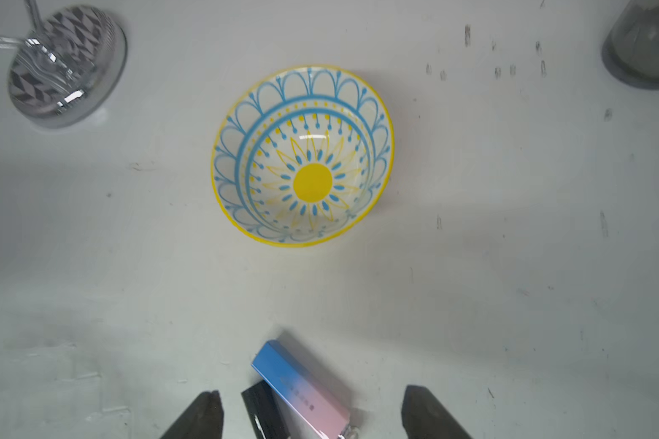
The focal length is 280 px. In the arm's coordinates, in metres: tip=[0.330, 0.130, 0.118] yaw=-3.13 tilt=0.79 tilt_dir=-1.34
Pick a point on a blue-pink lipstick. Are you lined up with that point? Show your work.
Blue-pink lipstick: pixel (300, 393)
Where the gripper would land if lowered vertically: (336, 367)
Error right in the picture ≈ -0.023 m
Error up in the picture ≈ -0.014 m
Picture right, in the arm's axes = (cos(yaw), sin(yaw)) = (cos(-3.13), sin(-3.13)) = (-1.000, -0.012)
Picture up, in the arm's axes = (-sin(yaw), cos(yaw)) = (0.012, -1.000)
Move = error right × picture right + error up × picture up = -0.023 × (-1.000, -0.012) + (-0.014) × (0.012, -1.000) = (0.023, 0.014) m
Goal = tip + move = (0.330, 0.130) + (0.023, 0.014) = (0.353, 0.144) m
Length of the move = √(0.023² + 0.014²) = 0.027 m
Lined up (within 0.02 m)? 0.027 ≥ 0.02, so no
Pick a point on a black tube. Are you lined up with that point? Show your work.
Black tube: pixel (264, 429)
Where the gripper would land if lowered vertically: (336, 367)
Error right in the picture ≈ -0.047 m
Error up in the picture ≈ -0.035 m
Picture right, in the arm's axes = (cos(yaw), sin(yaw)) = (cos(-3.13), sin(-3.13)) = (-1.000, -0.012)
Picture up, in the arm's axes = (-sin(yaw), cos(yaw)) = (0.012, -1.000)
Move = error right × picture right + error up × picture up = -0.047 × (-1.000, -0.012) + (-0.035) × (0.012, -1.000) = (0.047, 0.036) m
Goal = tip + move = (0.330, 0.130) + (0.047, 0.036) = (0.377, 0.166) m
Length of the move = √(0.047² + 0.036²) = 0.059 m
Lined up (within 0.02 m)? 0.059 ≥ 0.02, so no
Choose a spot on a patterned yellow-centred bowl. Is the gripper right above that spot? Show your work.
Patterned yellow-centred bowl: pixel (304, 154)
Where the gripper would land if lowered vertically: (336, 367)
Error right in the picture ≈ -0.017 m
Error up in the picture ≈ 0.146 m
Picture right, in the arm's axes = (cos(yaw), sin(yaw)) = (cos(-3.13), sin(-3.13)) = (-1.000, -0.012)
Picture up, in the arm's axes = (-sin(yaw), cos(yaw)) = (0.012, -1.000)
Move = error right × picture right + error up × picture up = -0.017 × (-1.000, -0.012) + 0.146 × (0.012, -1.000) = (0.019, -0.146) m
Goal = tip + move = (0.330, 0.130) + (0.019, -0.146) = (0.349, -0.016) m
Length of the move = √(0.019² + (-0.146)²) = 0.147 m
Lined up (within 0.02 m)? 0.147 ≥ 0.02, so no
